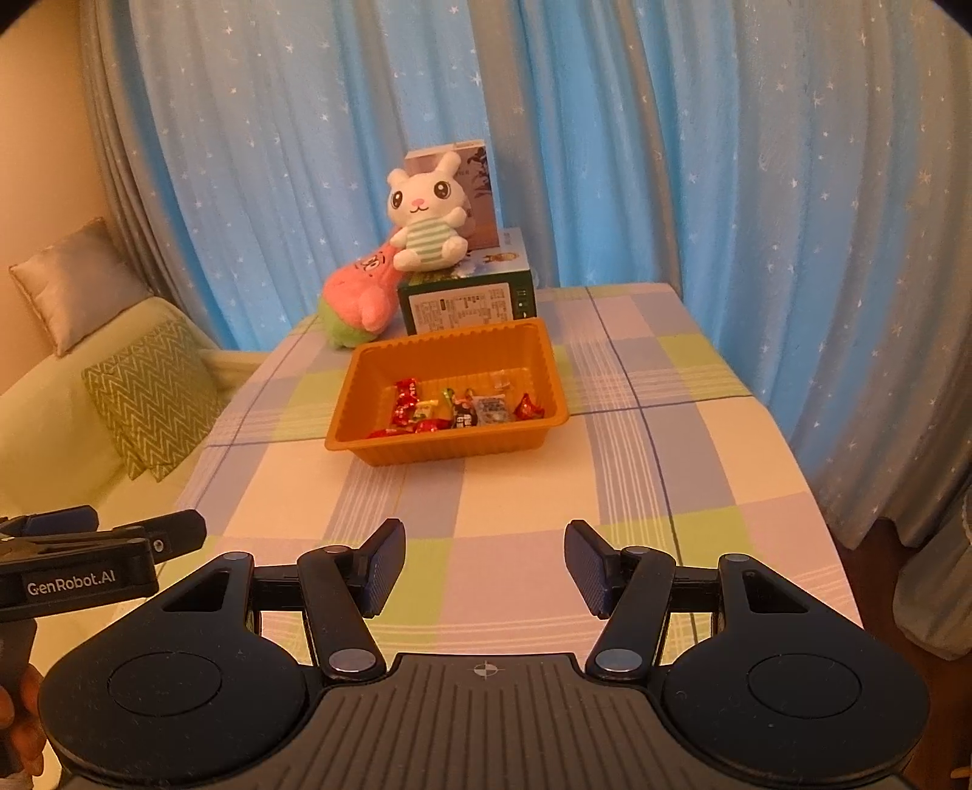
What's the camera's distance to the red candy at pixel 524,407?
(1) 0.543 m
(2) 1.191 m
1

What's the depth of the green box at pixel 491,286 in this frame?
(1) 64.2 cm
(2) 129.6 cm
1

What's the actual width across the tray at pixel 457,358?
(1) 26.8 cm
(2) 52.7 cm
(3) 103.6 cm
1

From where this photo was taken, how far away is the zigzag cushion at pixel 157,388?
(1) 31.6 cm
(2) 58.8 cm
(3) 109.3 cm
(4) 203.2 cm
3

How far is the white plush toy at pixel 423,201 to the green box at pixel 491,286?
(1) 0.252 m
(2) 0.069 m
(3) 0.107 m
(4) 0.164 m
4

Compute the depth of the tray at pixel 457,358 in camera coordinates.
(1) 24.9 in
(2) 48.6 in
1

